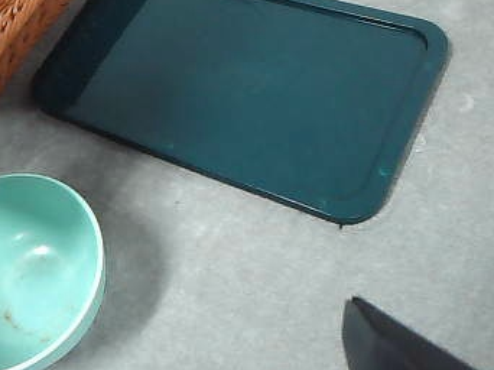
To grab the teal-green bowl located at (26,256), do I steer left or right?
=> Left
